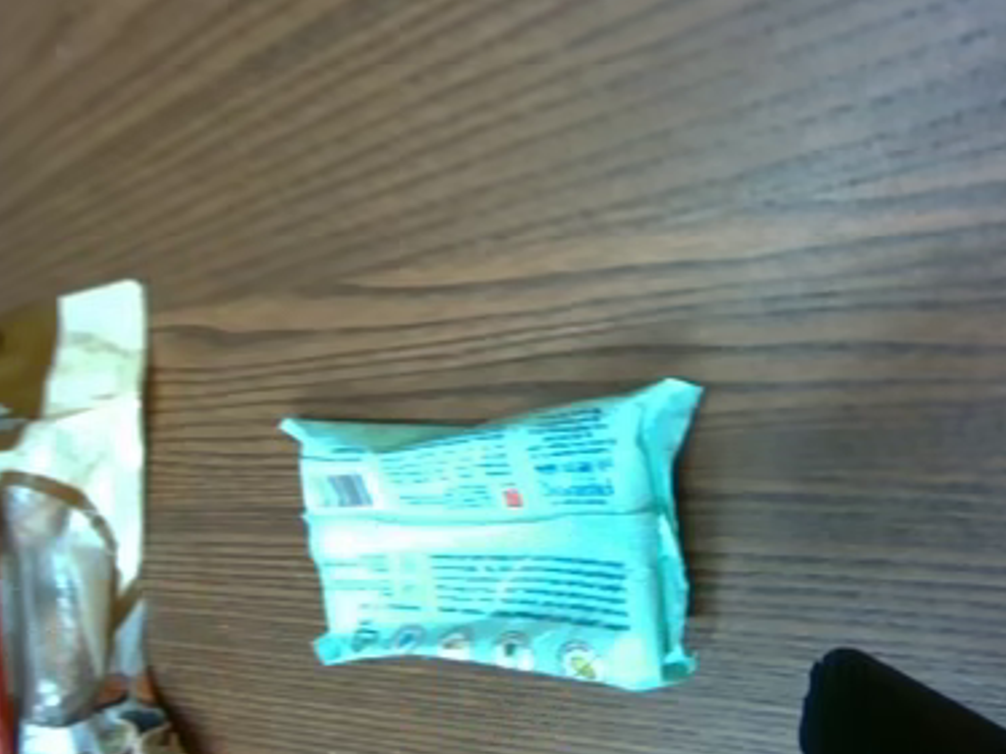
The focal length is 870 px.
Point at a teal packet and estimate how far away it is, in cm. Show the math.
Pixel: (497, 559)
Edges: (493, 425), (519, 670)
Size in the image = √((519 − 493)² + (670 − 425)²) = 246 px
True size ≈ 6.5 cm
Distance from the camera = focal length × true size / size in the image = 870 × 6.5 / 246 = 23.0 cm
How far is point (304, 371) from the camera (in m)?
0.290
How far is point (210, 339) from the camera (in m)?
0.308
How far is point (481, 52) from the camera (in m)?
0.247
